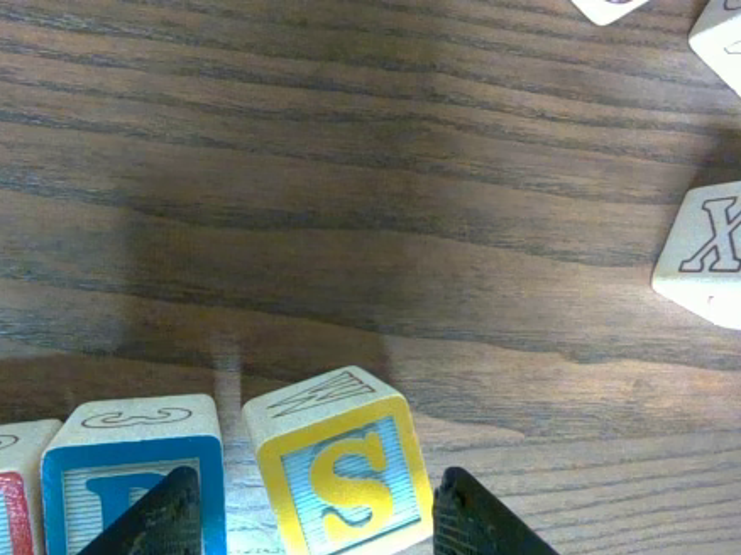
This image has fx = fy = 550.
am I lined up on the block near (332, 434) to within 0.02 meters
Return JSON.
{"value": true}
